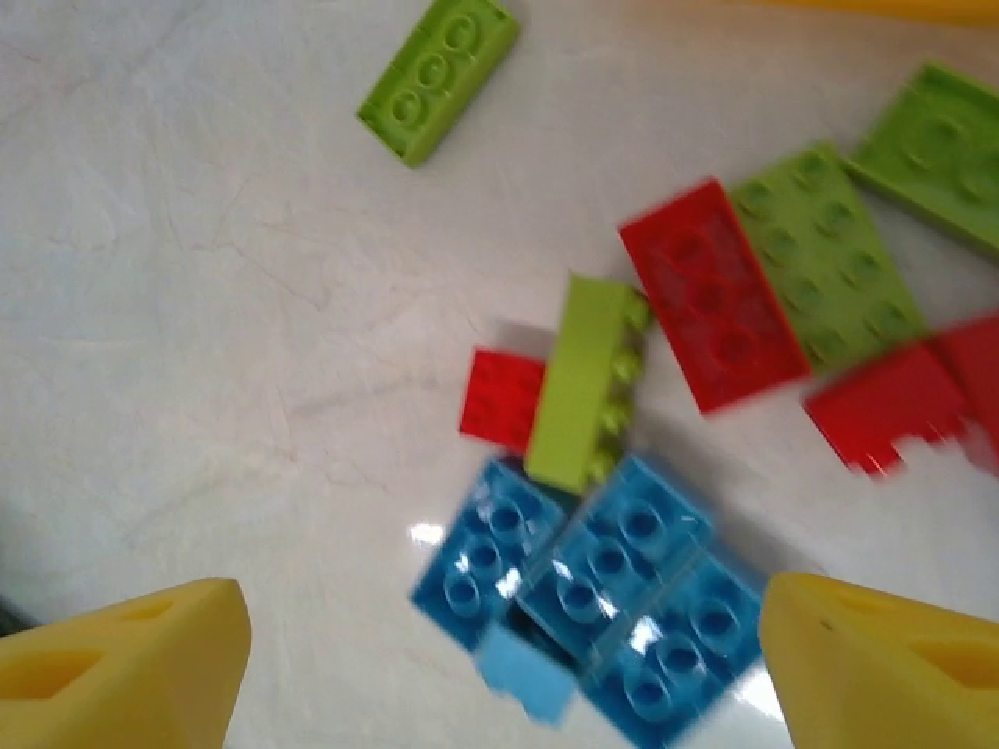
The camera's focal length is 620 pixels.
**Sliding the camera sideways to get the olive-green lego at column 845, row 297 out of the shot quickest, which way should it move, left or right?**
left

**If you cropped inward from the right edge of this photo, which would be cut off first, the olive-green lego at column 845, row 297 or the blue brick at column 511, row 515?**
the olive-green lego

